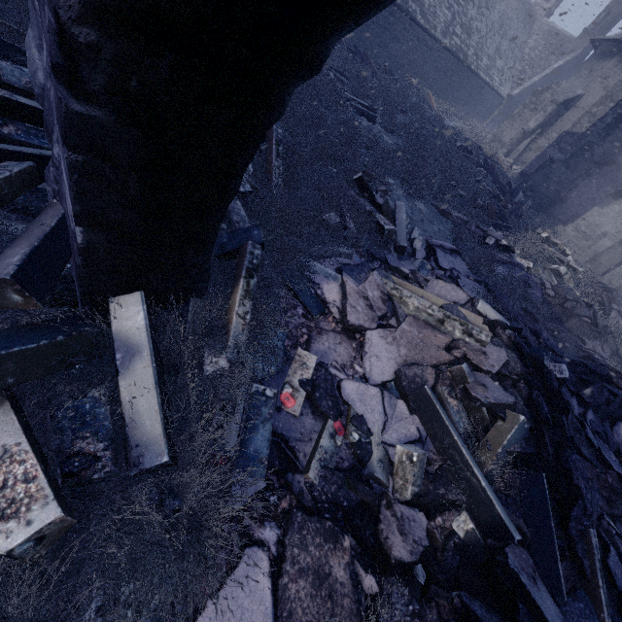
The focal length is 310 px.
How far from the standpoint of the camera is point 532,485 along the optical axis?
2.84 m

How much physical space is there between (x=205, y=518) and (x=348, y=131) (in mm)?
7747

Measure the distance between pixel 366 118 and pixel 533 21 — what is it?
34.9 m

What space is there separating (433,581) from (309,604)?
3.39 ft

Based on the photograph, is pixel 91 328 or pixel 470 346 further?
pixel 470 346

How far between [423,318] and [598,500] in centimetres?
247

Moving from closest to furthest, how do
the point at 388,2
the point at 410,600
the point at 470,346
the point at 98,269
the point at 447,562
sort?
the point at 388,2
the point at 98,269
the point at 410,600
the point at 447,562
the point at 470,346

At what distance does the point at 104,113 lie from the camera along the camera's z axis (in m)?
1.24

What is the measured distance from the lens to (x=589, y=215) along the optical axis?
13.6m

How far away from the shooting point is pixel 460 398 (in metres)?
3.49

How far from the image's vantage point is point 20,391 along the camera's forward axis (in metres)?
1.75

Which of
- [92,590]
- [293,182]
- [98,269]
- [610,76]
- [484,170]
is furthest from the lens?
[610,76]

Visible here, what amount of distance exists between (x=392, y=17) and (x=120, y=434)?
75.4 ft

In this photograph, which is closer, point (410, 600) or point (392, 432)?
point (410, 600)

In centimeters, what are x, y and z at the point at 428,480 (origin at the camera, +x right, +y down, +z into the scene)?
(104, 150, 276)

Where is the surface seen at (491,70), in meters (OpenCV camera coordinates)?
(14.45, -19.28, 24.92)

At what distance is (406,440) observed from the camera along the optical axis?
301cm

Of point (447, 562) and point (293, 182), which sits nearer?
point (447, 562)

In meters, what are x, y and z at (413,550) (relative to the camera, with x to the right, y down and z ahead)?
(0.76, 1.78, 2.31)

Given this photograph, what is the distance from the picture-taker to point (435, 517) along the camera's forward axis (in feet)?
8.61

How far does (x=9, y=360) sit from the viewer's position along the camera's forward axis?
146 cm

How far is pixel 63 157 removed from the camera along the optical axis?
1.65 metres

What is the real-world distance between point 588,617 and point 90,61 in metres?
4.63
